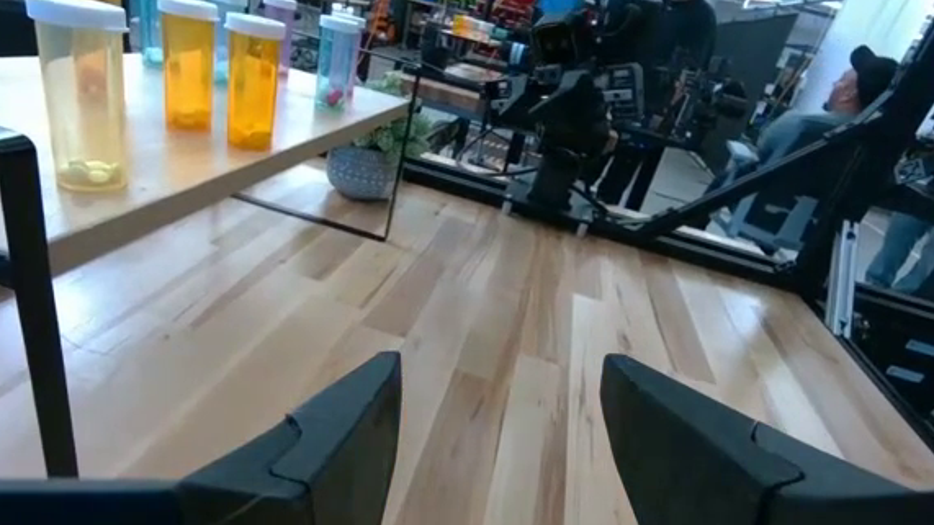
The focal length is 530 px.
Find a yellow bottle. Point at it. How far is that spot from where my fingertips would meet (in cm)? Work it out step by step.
Where the fingertips would meet: at (512, 379), depth ≈ 11.0 cm
Yellow bottle: at (257, 35), depth ≈ 25.3 cm
Forward = object depth − fingertip depth = 25.3 − 11.0 = 14.3 cm
Right of the fingertips ≈ -10.9 cm
Down from the fingertips ≈ -14.0 cm
Distance = √(forward² + right² + down²) = √(14.3² + (-10.9)² + (-14.0)²) = 22.8 cm
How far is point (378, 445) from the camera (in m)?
0.084
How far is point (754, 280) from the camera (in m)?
0.722
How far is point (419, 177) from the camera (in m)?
0.759
